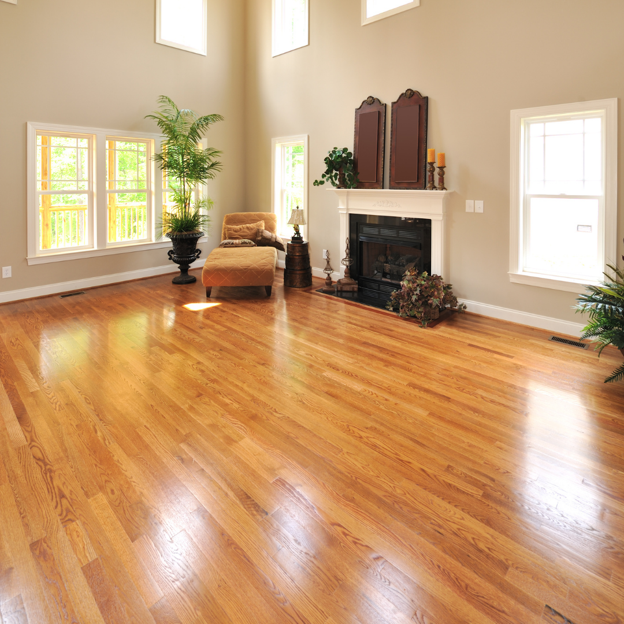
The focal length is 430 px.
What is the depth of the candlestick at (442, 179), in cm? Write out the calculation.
Edge pixels: (442, 166), (442, 190)
Real size: about 26.2 cm
Apparent size = 190 - 166 = 24 px
Distance from the camera = focal length * real size / apparent size = 430 * 26.2 / 24 = 469.4 cm
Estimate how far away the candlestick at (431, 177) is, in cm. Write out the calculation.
Edge pixels: (433, 162), (431, 190)
Real size: about 30.5 cm
Apparent size = sqrt((433 - 431)^2 + (190 - 162)^2) = 28 px
Distance from the camera = focal length * real size / apparent size = 430 * 30.5 / 28 = 468.4 cm
